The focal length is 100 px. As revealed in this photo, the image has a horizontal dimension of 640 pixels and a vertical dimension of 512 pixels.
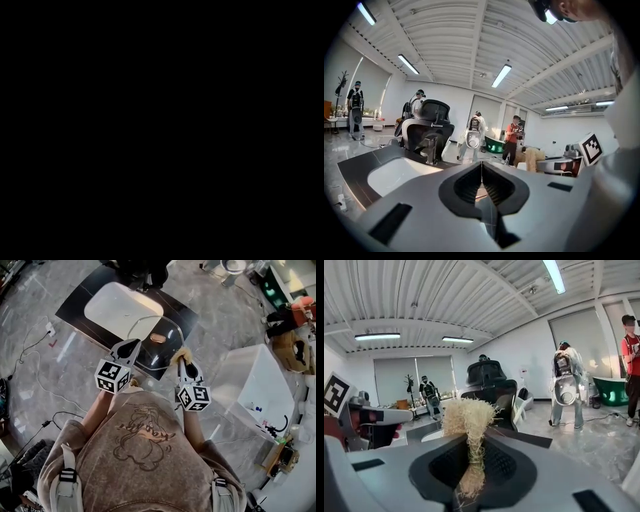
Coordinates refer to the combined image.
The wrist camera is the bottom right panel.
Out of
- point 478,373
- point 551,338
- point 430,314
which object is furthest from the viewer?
point 551,338

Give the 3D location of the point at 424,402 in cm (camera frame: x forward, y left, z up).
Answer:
(378.6, 237.6, -68.6)

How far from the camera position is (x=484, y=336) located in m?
3.648

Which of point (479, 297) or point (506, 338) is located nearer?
point (479, 297)

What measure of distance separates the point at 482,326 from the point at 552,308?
7.543ft

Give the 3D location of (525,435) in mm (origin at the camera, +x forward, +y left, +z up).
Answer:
(428, -205, -232)

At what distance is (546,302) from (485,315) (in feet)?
5.838

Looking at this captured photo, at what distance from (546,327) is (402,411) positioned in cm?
367.0

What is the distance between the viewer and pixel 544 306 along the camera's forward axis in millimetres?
2217

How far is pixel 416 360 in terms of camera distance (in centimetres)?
363.5

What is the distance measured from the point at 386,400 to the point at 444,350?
321.2 cm

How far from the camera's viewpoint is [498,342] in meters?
3.880

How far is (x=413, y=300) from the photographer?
1.397 m

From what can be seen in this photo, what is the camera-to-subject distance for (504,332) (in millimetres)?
3521

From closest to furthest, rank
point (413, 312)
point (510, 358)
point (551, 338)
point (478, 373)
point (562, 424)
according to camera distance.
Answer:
point (478, 373) → point (562, 424) → point (413, 312) → point (551, 338) → point (510, 358)

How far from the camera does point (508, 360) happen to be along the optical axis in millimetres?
3638

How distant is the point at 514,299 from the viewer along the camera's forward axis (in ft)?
6.506

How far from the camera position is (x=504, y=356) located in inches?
147.38

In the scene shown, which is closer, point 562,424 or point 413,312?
point 562,424

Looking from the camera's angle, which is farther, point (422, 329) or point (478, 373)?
point (422, 329)

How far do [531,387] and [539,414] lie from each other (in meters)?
1.240

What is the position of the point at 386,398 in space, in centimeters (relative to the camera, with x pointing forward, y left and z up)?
(289.4, 363.3, -51.5)

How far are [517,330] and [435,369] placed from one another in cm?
362.3
